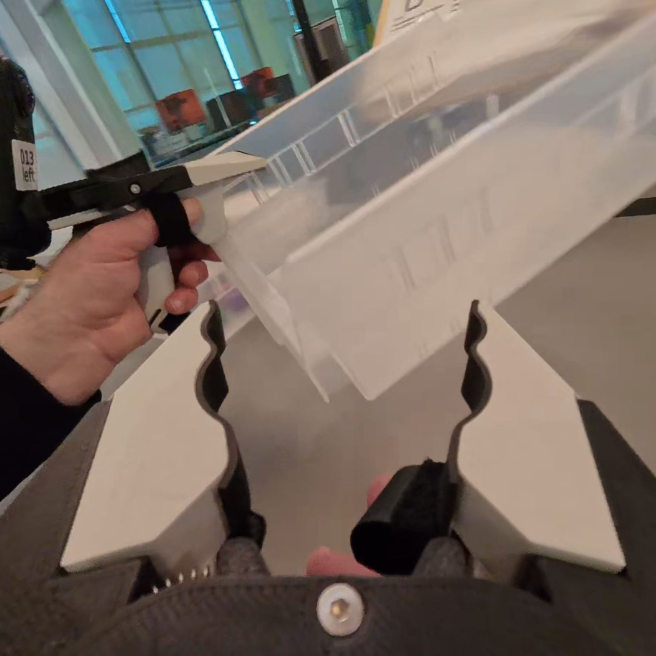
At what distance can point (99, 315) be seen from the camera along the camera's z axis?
0.896 ft

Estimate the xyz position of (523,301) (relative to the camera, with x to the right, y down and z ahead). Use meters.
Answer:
(0.178, -0.023, 0.351)

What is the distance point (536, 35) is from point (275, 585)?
371 mm

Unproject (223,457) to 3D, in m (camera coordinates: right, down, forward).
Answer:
(-0.019, 0.025, 0.074)

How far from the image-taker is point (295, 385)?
0.36 m

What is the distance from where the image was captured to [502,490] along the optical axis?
66 millimetres

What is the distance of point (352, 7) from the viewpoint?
4.83 meters

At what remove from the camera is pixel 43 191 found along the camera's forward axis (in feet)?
0.85

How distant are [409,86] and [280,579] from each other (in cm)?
37.8

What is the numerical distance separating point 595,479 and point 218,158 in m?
0.30

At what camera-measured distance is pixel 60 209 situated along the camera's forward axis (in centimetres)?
26.2

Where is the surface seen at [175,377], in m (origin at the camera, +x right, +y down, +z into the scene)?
(-0.036, 0.012, 0.094)

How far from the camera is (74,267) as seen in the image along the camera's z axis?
26.1 cm

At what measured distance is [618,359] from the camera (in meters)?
0.26

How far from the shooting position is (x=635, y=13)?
22.4 centimetres
